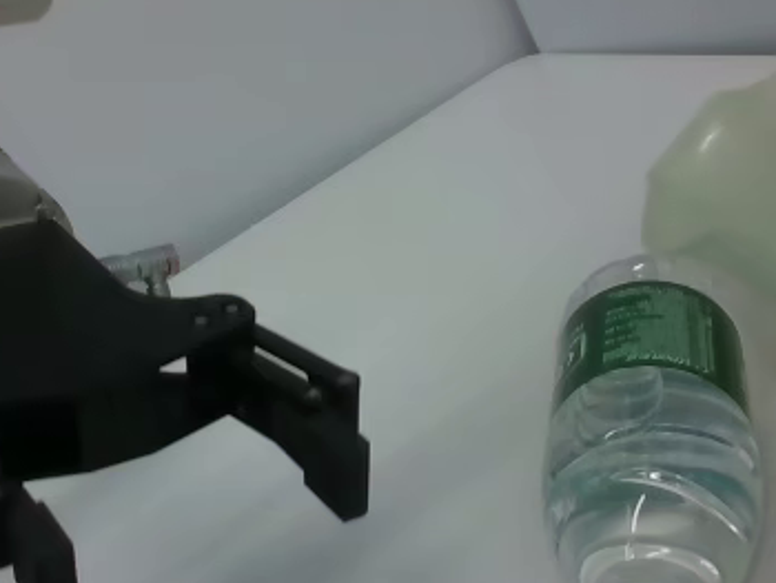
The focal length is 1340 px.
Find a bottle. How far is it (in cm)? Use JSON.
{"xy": [652, 486], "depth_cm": 34.8}
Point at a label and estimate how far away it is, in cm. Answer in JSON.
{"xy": [637, 324], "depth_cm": 40.6}
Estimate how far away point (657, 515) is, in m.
0.34
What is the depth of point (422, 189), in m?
0.79
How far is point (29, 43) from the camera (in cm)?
81.4
